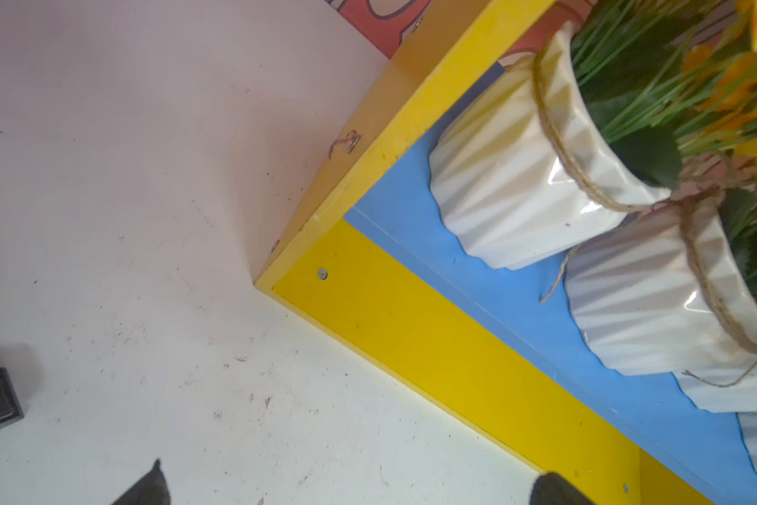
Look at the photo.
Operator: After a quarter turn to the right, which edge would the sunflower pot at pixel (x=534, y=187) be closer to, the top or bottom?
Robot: bottom
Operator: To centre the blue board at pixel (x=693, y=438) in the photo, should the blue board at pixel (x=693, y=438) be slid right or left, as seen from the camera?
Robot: left
